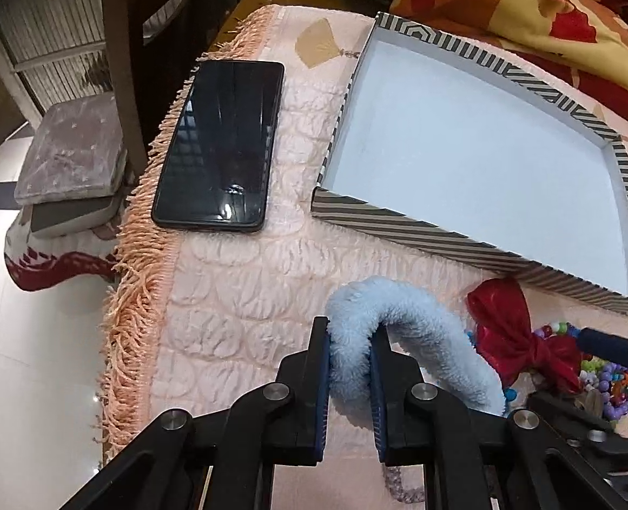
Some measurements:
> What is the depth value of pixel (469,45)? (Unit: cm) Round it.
25 cm.
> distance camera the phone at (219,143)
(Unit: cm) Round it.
22 cm, roughly.
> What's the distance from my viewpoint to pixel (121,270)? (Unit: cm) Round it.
It's 20 cm away.
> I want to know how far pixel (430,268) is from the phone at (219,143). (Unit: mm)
I'd say 168 mm.
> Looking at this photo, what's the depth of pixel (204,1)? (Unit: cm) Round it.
44 cm from the camera.
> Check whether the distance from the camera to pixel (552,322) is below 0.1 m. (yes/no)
no
